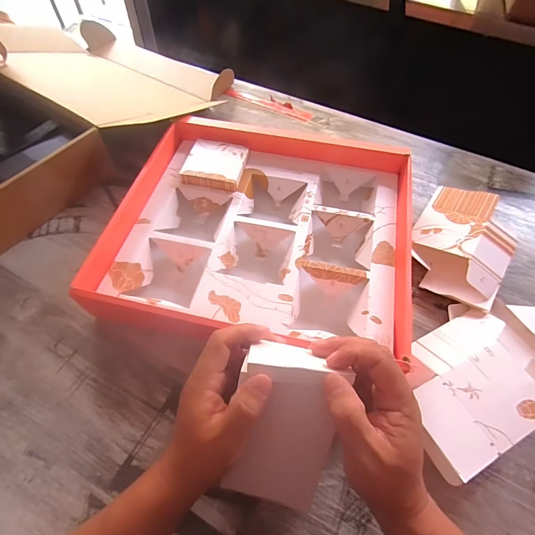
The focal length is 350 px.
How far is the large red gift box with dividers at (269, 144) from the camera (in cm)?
48.8
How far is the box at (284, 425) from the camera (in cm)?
31.7
